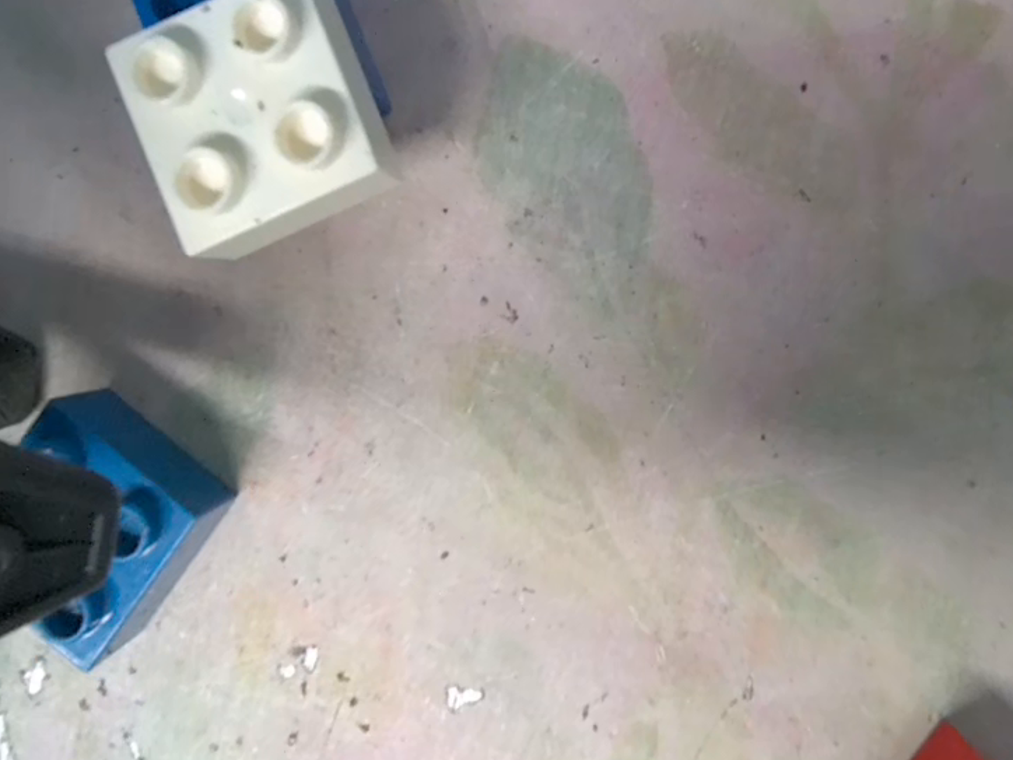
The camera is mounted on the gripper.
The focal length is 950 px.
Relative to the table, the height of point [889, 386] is 0.0 cm.
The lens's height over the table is 18.2 cm.
